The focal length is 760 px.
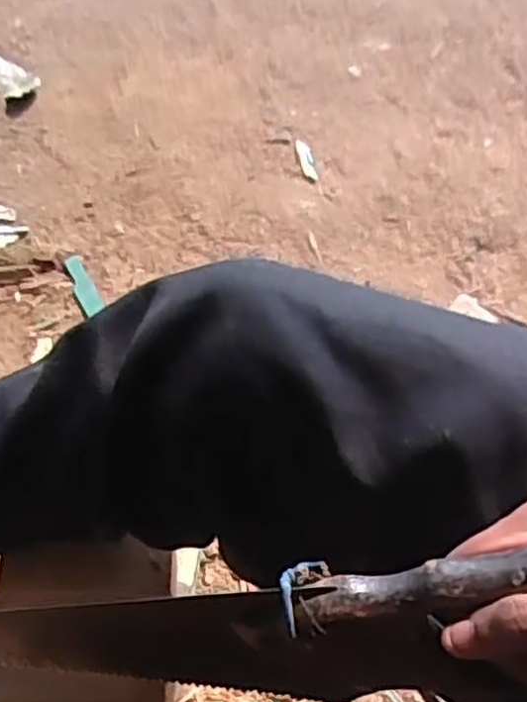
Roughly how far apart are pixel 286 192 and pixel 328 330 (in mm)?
602

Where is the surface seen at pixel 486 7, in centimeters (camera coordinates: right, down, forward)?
(27.0, -41.2, 116.6)

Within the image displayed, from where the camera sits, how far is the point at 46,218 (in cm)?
89.5

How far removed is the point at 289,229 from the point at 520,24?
0.445 meters

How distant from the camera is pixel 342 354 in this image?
0.351 m

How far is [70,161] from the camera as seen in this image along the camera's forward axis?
3.183 ft

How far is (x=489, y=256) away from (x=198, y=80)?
0.440 metres

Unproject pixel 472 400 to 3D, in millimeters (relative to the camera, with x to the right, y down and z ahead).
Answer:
(86, 25, 341)

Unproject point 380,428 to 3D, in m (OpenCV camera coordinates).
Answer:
(0.049, 0.036, 0.341)

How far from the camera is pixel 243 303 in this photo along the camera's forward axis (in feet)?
1.184

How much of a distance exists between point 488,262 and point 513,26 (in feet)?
1.299

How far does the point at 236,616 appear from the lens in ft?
1.002

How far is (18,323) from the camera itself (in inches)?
31.38

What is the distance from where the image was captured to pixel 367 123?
1.057 meters

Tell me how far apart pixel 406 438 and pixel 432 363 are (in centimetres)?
3.5

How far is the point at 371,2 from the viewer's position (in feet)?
3.918

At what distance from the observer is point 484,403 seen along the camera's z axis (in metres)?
0.340
